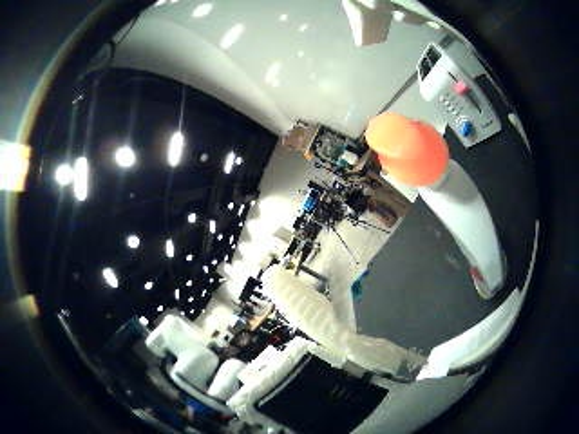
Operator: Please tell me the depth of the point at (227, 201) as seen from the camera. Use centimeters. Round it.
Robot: 533 centimeters
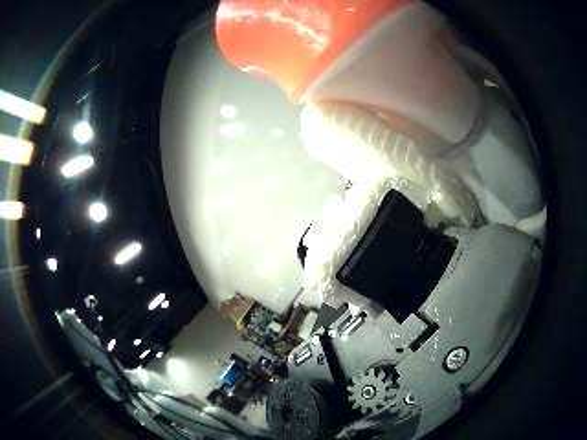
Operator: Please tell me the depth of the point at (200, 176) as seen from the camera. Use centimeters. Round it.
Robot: 139 centimeters
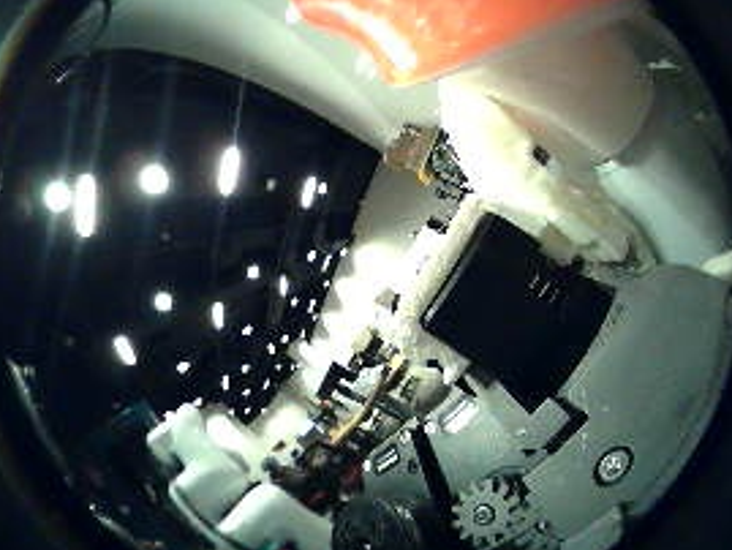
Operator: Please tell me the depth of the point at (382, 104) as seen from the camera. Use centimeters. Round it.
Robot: 164 centimeters
